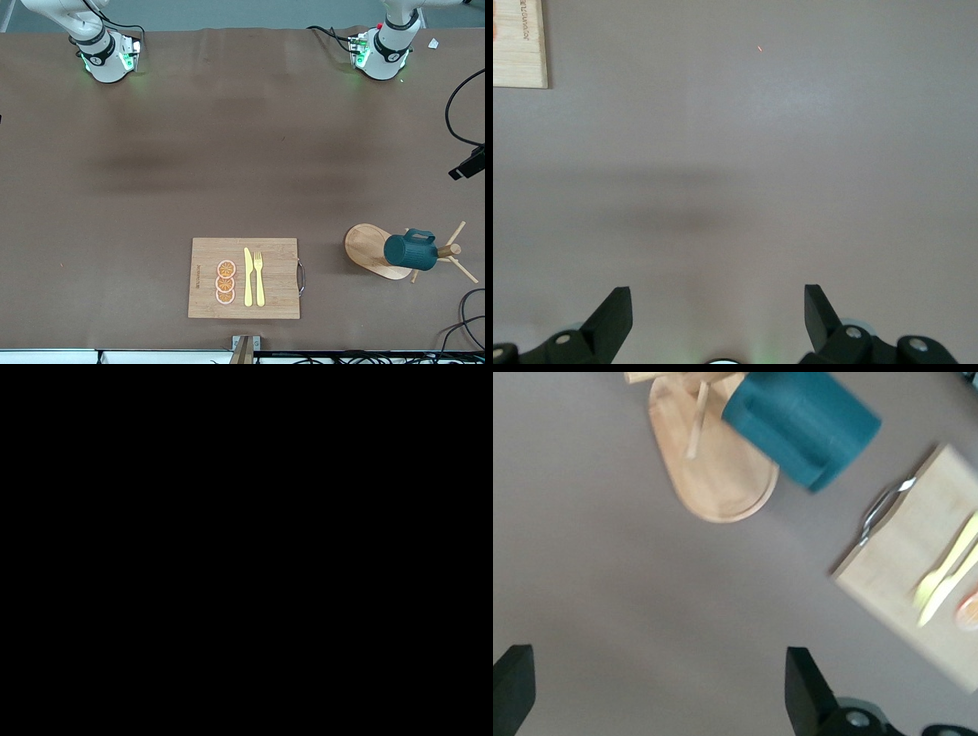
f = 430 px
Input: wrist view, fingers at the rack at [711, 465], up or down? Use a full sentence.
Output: To be aimed dead at the rack at [711, 465], I should move in my camera view up.
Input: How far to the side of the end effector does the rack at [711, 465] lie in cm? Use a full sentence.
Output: Seen from the wrist camera, the rack at [711, 465] is offset from the fingertips by 4 centimetres right.
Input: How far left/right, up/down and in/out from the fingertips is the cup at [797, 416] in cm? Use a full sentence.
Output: In the end effector's own frame, reaching the cup at [797, 416] takes a move of 9 centimetres right, 12 centimetres up and 15 centimetres forward.
